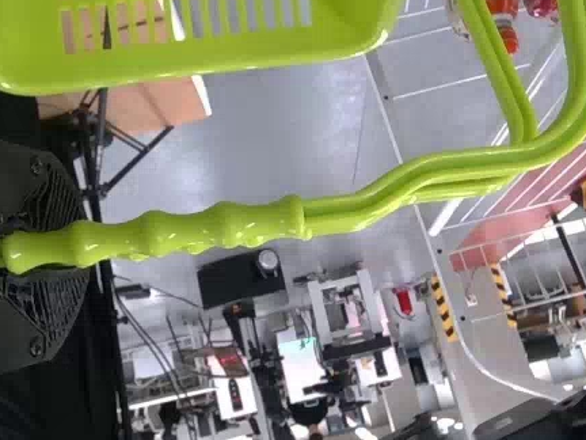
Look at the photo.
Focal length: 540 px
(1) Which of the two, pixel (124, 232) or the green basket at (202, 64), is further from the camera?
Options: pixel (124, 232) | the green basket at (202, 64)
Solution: the green basket at (202, 64)
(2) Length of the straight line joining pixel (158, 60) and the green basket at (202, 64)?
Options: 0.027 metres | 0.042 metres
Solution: 0.027 metres
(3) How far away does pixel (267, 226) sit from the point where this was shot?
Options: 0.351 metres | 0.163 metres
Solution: 0.163 metres
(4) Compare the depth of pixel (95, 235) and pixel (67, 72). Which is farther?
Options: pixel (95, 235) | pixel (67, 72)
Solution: pixel (67, 72)
